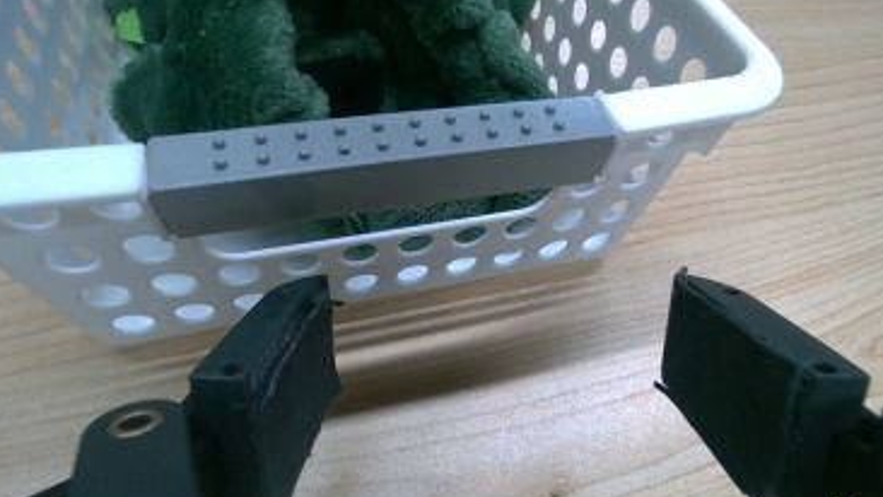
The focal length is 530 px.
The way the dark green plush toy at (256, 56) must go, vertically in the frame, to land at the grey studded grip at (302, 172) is down.
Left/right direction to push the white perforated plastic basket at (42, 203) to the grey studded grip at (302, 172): right.
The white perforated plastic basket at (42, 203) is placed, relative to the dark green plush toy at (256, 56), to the left in this shot.
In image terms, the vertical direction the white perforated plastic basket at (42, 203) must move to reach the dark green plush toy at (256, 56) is up.
